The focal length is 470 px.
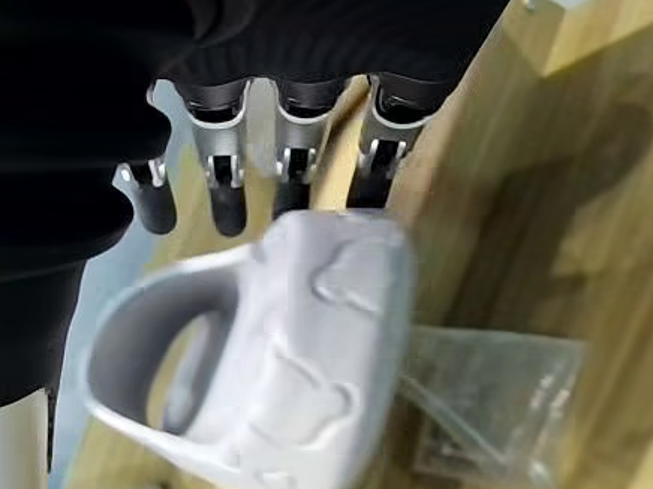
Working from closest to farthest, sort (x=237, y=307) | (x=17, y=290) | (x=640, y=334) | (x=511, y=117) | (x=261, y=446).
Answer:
(x=17, y=290) → (x=261, y=446) → (x=237, y=307) → (x=640, y=334) → (x=511, y=117)

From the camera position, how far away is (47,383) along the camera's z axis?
0.071 m

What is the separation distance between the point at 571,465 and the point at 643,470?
42 mm

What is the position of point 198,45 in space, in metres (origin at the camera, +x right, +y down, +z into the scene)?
(-0.017, -0.026, 0.064)

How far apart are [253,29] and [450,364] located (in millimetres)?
383

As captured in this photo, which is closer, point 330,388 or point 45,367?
point 45,367

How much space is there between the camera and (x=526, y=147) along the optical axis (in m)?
0.495

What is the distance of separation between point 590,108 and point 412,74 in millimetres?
420

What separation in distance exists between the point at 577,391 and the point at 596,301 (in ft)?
0.215

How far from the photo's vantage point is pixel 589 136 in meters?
0.434

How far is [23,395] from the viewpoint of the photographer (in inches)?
2.63

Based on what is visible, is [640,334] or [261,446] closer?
[261,446]

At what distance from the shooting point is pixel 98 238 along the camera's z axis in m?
0.062

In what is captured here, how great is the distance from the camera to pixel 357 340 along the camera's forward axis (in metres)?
0.119

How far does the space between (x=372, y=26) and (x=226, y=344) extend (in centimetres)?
10.8

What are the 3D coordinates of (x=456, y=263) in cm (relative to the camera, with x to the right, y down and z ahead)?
(12.9, 2.2, 50.1)

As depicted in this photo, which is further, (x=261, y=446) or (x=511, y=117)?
(x=511, y=117)

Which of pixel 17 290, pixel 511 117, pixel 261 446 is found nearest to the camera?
pixel 17 290

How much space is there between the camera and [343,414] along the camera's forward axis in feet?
0.383

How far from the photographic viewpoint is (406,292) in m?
0.125

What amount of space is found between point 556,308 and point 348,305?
31.4 centimetres

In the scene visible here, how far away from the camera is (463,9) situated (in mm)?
77

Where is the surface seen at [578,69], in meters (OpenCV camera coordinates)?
(0.221, -0.152, 0.482)
